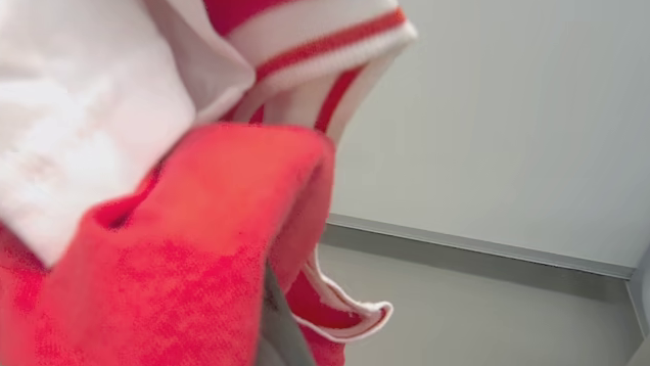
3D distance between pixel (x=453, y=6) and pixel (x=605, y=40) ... 149 mm
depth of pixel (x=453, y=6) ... 586 mm
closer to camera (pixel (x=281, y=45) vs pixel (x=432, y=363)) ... Pixel (x=281, y=45)
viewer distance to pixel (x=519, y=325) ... 726 mm
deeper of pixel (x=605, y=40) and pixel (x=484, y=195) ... Pixel (x=484, y=195)
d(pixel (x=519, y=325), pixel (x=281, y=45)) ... 704 mm
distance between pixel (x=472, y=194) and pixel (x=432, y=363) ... 217 mm
